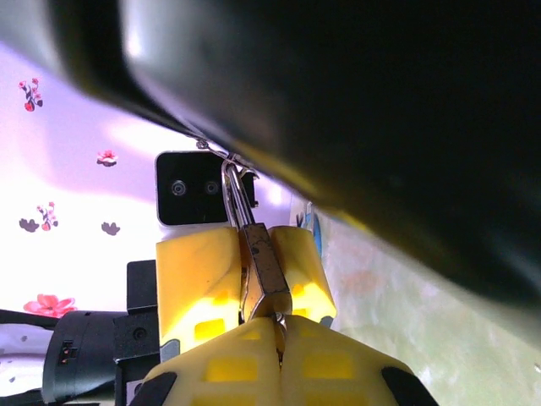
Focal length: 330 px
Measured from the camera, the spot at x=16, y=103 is 69.3 cm away.
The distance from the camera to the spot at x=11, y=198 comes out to 72.6 cm.
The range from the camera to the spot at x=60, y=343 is 19.7 cm.
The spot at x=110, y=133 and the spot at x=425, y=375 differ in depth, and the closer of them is the spot at x=425, y=375.
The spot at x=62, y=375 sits 19.1 cm from the camera.
